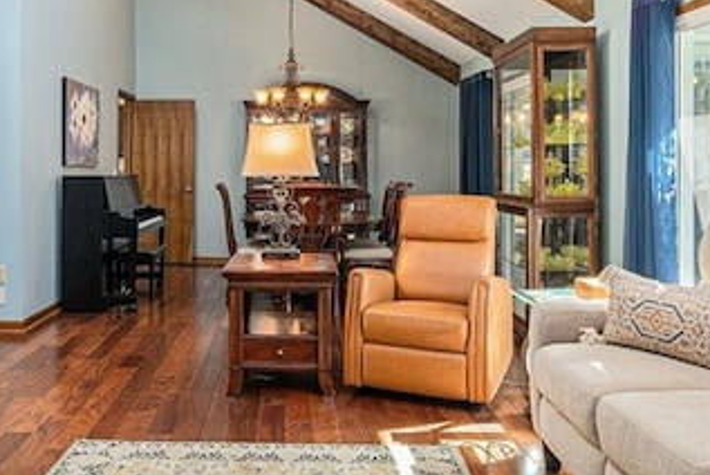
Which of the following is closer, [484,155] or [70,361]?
[70,361]

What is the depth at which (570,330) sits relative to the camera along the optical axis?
3087mm

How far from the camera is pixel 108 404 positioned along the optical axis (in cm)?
358

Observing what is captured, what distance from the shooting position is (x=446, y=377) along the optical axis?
3.69 meters

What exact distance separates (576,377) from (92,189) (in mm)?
4341

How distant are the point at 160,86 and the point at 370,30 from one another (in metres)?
2.66

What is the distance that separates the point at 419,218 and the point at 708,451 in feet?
7.70

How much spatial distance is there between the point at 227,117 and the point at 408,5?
290 centimetres

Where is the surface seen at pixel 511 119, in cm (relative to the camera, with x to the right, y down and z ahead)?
(116, -90, 582)

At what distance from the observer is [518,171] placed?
5.71 m

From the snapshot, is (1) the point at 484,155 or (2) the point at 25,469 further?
(1) the point at 484,155

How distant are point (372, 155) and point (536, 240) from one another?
15.1ft

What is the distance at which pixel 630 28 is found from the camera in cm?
446

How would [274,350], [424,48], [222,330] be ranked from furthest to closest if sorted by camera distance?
[424,48] → [222,330] → [274,350]

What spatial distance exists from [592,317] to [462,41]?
15.7 feet

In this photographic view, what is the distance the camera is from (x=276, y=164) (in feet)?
11.9

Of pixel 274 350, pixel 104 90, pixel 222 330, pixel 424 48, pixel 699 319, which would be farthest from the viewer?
pixel 424 48

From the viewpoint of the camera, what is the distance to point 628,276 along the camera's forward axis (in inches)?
121

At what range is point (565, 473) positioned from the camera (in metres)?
2.97

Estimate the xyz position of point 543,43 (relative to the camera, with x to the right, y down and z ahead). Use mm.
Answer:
(1220, -1282, 5068)

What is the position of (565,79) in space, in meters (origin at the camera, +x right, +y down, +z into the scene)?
(1.38, -1.06, 5.16)

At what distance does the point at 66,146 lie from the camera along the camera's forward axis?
5.87 metres

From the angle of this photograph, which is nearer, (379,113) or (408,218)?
(408,218)
